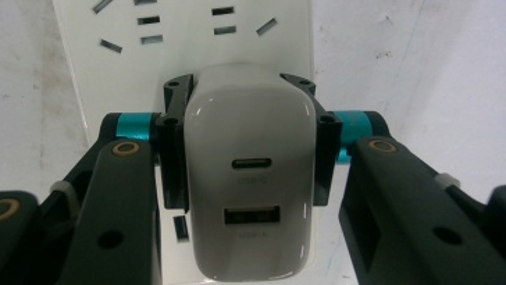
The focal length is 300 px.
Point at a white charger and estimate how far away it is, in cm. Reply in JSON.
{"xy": [250, 131], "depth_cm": 7.1}
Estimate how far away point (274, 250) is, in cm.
7.8
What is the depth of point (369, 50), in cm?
13.5
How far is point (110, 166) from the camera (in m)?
0.066
